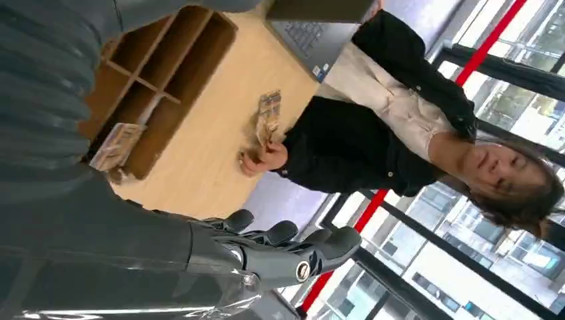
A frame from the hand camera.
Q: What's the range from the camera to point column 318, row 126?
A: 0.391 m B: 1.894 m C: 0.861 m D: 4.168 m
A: C
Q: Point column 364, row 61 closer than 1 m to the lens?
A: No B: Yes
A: B
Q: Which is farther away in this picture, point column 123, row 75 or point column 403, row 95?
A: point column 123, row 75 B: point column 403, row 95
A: B
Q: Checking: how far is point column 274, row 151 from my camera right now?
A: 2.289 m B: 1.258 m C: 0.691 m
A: C
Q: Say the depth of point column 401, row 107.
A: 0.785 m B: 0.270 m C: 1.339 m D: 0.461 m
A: A
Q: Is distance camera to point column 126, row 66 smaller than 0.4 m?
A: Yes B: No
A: A
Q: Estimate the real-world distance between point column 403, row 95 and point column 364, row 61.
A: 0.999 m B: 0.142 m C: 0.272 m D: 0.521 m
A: B
